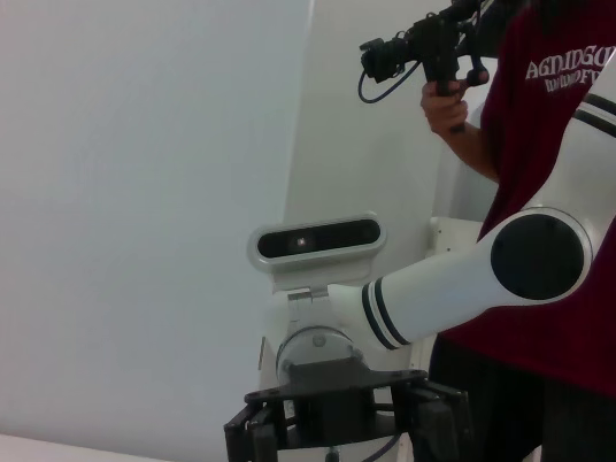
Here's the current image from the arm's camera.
The z-distance from the camera to the maroon shirt at [579, 68] is 1043 millimetres.
The distance between the lens and the surface at [387, 167] is 1957 millimetres.
The range from the camera to the surface at [448, 236] is 1853 millimetres.
The range from the camera to the surface at [176, 326] is 851 millimetres.
The surface at [10, 92] appears at a camera distance of 832 millimetres.
The surface at [248, 168] lies at a distance from the surface at [448, 236] of about 1089 millimetres.
The estimated distance from the maroon shirt at [579, 68] to the surface at [176, 326] is 686 millimetres.
The z-distance from the camera to the surface at [248, 168] is 861 millimetres.
